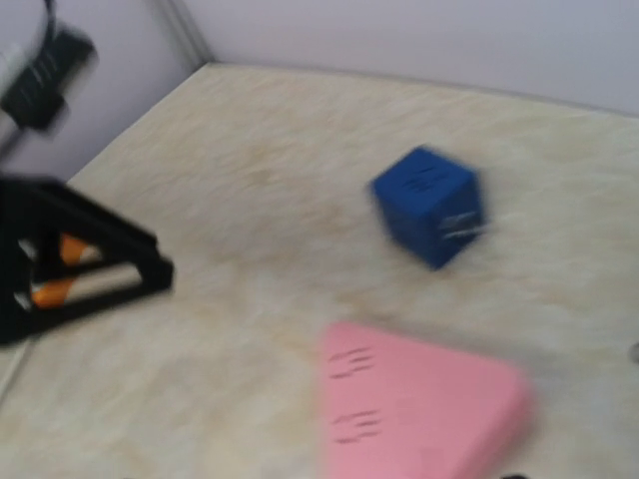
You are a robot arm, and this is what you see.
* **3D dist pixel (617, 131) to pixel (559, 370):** 23 cm
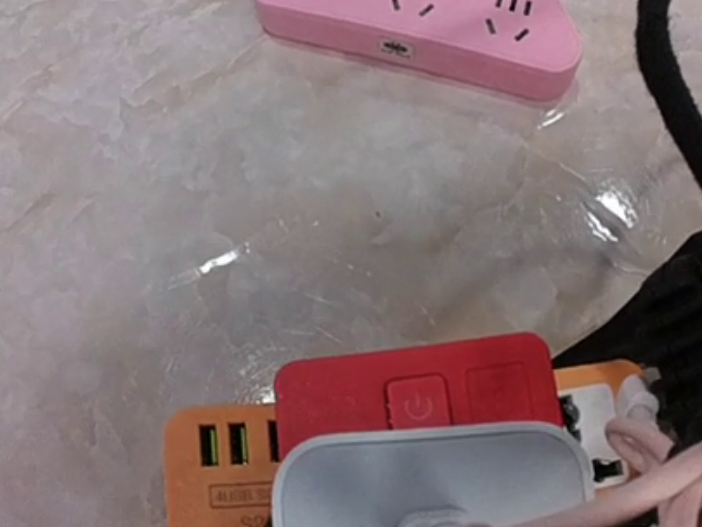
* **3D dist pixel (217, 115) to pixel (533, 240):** 15 cm
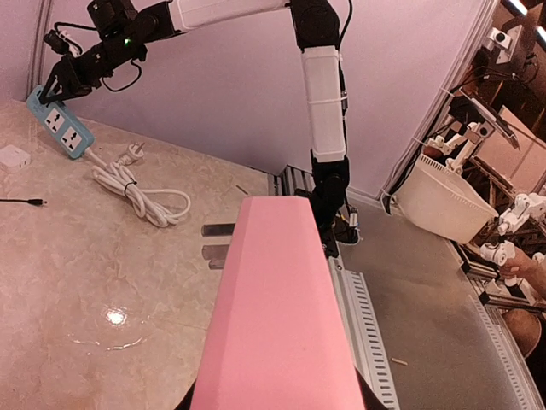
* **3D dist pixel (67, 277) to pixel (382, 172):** 76 cm
